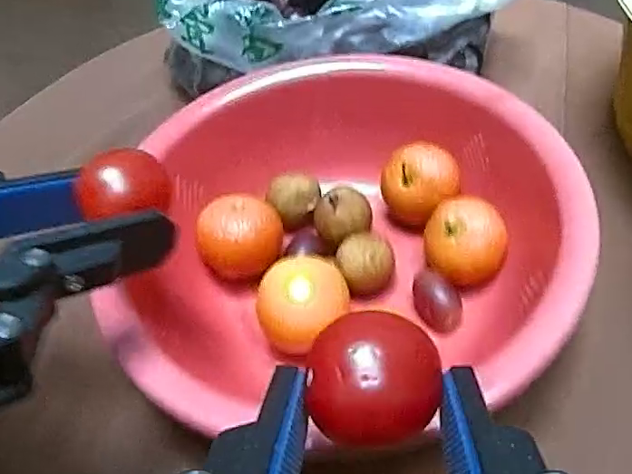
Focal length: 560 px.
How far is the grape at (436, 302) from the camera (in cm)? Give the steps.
Real size ≈ 2.8 cm
Endpoints: (415, 275), (457, 327)
Size in the image = √((457 − 415)² + (327 − 275)²) = 67 px
Depth = focal length × real size ÷ size in the image = 560 × 2.8 ÷ 67 = 23.4 cm
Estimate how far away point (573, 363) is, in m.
0.219
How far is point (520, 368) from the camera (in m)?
0.159
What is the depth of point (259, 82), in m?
0.263
